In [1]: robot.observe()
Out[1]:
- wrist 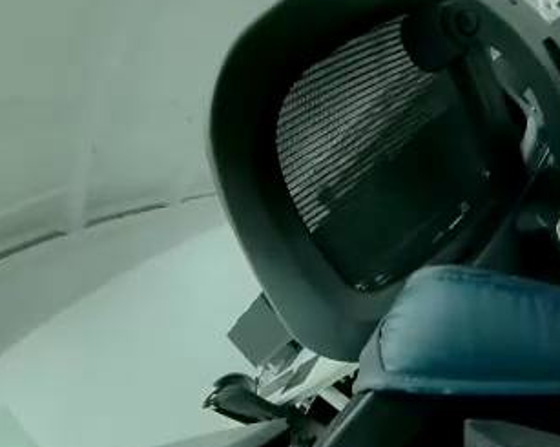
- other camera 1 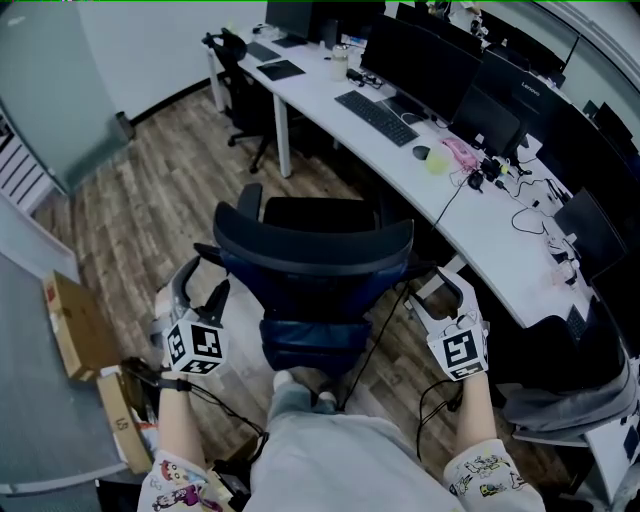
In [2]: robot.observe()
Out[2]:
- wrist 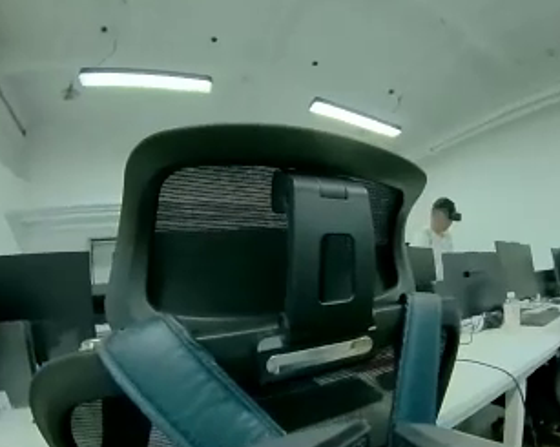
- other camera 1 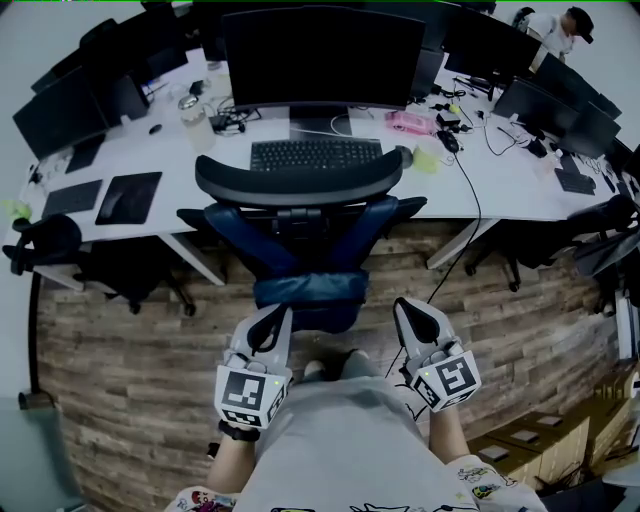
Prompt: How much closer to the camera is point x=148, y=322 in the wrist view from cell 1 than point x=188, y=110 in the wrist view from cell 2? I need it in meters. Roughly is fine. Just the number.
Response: 0.7

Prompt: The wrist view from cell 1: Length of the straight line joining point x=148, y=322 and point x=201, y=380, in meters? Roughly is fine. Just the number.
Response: 0.7

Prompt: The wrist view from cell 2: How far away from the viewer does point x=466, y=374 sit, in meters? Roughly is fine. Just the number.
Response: 0.5

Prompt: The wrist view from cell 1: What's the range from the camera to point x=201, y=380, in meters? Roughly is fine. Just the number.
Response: 2.4

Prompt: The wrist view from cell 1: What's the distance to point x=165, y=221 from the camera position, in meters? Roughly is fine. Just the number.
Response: 3.7

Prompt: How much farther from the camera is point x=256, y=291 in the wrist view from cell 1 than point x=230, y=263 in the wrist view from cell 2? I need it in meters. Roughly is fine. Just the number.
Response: 3.2

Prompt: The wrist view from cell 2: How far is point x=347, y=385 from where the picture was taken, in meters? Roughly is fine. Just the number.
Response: 0.6

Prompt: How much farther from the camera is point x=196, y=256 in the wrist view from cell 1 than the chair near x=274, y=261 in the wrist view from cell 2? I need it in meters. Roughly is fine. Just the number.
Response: 3.2

